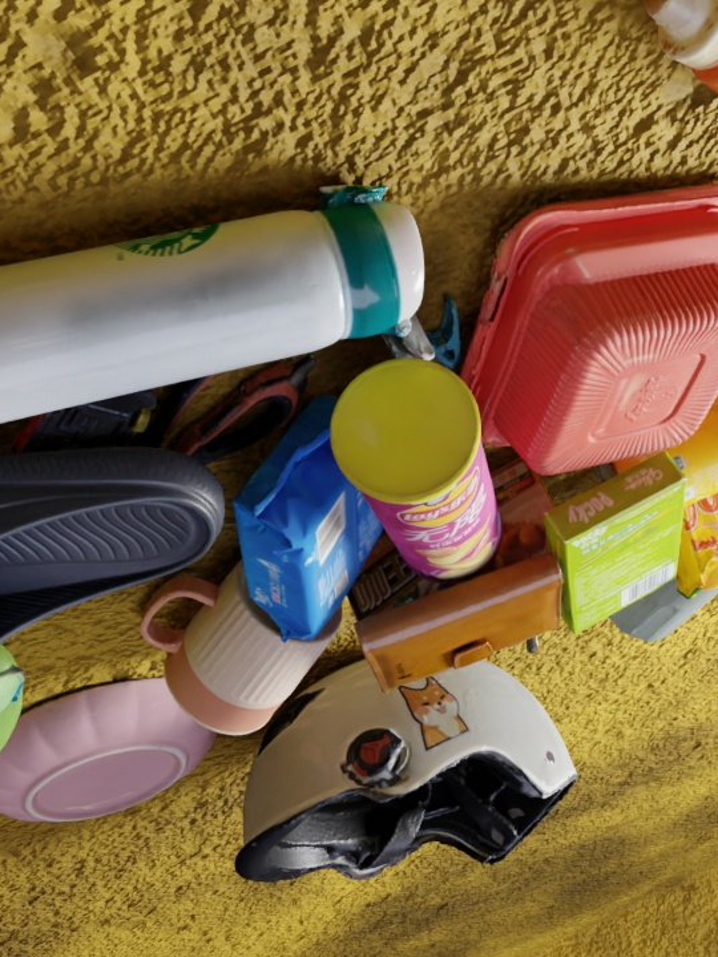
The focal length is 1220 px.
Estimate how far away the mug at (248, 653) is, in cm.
80.4
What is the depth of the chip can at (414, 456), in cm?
66.9
